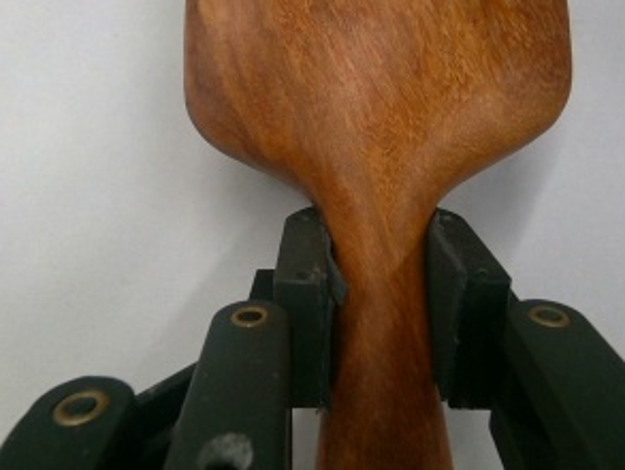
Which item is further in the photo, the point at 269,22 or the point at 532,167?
the point at 532,167

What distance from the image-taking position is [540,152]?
0.130 m

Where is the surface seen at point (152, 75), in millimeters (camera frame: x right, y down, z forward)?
(-49, -49, 144)

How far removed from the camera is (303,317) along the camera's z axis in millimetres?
71

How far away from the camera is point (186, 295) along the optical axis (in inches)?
4.56

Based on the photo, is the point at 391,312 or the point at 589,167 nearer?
the point at 391,312

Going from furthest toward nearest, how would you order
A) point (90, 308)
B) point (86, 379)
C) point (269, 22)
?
point (90, 308), point (269, 22), point (86, 379)

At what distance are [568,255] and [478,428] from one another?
0.169 ft

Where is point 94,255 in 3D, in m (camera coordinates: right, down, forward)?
(-0.056, 0.005, 0.121)

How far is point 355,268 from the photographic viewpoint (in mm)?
81

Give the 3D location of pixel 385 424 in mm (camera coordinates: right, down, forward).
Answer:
(12, 31, 75)

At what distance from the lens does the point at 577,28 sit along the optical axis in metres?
0.147

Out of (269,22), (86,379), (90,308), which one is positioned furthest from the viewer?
(90,308)

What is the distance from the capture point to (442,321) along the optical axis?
0.076 meters

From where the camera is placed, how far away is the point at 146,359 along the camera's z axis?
110 mm

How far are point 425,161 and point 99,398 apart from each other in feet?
0.204

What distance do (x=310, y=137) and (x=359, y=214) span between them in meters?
0.016

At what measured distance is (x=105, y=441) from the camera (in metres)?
0.053

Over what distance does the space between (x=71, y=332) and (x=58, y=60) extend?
89 millimetres

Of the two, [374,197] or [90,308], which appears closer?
[374,197]

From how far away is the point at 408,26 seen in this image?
0.082 meters

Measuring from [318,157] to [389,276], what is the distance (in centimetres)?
2.4

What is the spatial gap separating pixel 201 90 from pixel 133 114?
5.9 cm
